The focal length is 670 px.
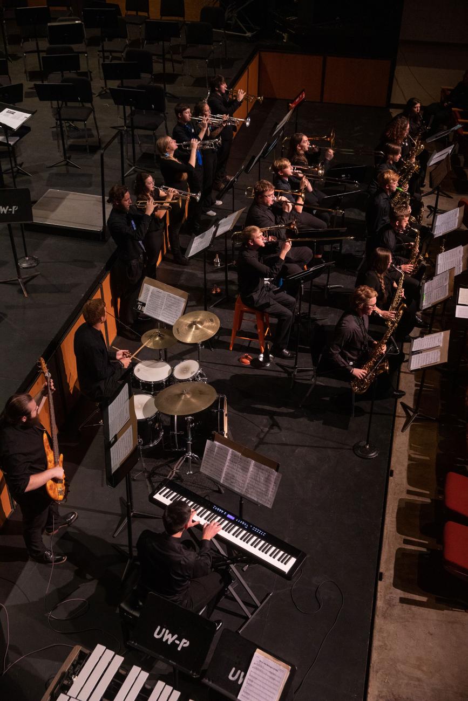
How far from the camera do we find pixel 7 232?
25.6 feet

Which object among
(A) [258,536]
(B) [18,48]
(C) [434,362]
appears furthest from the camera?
(B) [18,48]

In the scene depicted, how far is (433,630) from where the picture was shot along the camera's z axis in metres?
4.96

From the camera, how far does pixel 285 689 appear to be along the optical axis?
3799 mm

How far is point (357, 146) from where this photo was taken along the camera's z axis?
12.0m

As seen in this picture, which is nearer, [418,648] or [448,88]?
[418,648]

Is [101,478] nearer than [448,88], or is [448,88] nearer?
[101,478]

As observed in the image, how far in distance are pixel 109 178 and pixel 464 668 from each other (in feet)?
23.0

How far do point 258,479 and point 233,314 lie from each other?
12.2 ft

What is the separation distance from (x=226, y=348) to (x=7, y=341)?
94.2 inches

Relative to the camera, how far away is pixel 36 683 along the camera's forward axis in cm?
446

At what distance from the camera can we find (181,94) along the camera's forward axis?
11.7 meters

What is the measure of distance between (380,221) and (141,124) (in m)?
3.70

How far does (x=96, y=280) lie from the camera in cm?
695

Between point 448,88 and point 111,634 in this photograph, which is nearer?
point 111,634

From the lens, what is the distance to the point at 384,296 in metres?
7.10

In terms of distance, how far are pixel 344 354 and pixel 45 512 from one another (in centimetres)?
303

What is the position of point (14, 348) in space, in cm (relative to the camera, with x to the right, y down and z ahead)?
(-198, -2, 602)

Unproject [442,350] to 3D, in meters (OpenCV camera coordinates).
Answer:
(1.85, 0.00, 5.92)

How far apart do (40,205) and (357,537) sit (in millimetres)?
5429

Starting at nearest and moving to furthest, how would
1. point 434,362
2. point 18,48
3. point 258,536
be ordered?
point 258,536, point 434,362, point 18,48

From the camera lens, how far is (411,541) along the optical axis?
5613mm

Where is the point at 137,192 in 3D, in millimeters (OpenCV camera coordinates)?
(-1071, -1750, 7402)
